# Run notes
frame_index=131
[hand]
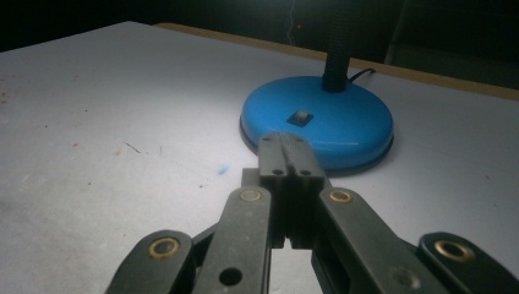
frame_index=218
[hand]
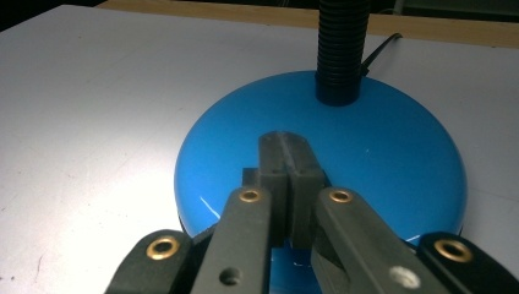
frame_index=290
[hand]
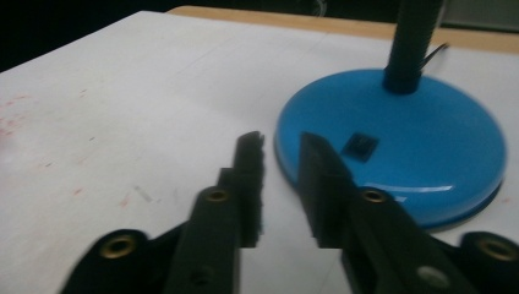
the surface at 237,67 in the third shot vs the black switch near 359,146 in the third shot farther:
The surface at 237,67 in the third shot.
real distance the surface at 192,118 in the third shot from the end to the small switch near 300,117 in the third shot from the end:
115 millimetres.
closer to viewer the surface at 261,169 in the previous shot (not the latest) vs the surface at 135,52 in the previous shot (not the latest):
The surface at 261,169 in the previous shot (not the latest).
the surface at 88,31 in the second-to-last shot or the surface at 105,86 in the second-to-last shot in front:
The surface at 105,86 in the second-to-last shot.
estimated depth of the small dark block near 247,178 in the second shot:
88 millimetres.
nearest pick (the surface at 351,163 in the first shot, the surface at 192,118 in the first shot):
The surface at 351,163 in the first shot.
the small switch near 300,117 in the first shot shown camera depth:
223 millimetres.
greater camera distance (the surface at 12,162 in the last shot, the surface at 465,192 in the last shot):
The surface at 12,162 in the last shot.
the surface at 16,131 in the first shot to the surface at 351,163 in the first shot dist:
308 millimetres.
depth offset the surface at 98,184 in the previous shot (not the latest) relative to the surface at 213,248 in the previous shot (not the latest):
111 millimetres.
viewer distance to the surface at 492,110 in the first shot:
295 millimetres.
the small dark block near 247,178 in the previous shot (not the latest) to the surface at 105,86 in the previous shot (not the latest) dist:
221 millimetres.
